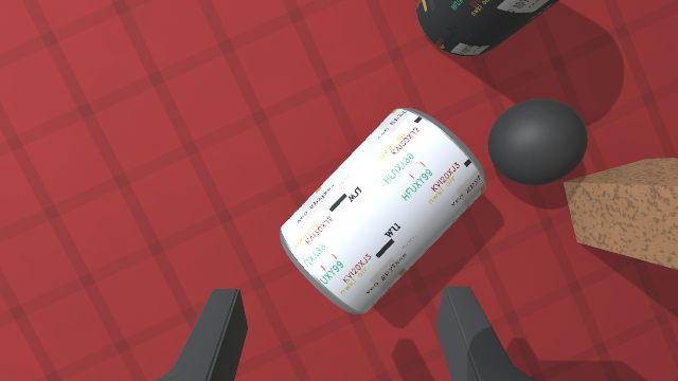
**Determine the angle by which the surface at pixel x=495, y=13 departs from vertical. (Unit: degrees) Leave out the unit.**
0

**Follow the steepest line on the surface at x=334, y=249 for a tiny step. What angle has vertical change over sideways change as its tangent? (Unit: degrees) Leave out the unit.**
15

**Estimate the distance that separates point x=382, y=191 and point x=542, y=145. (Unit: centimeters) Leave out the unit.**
10

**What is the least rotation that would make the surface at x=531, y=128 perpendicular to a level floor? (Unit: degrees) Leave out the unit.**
52

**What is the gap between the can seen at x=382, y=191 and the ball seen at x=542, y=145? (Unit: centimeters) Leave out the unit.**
2

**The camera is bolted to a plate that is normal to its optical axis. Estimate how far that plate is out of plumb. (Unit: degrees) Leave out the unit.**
86

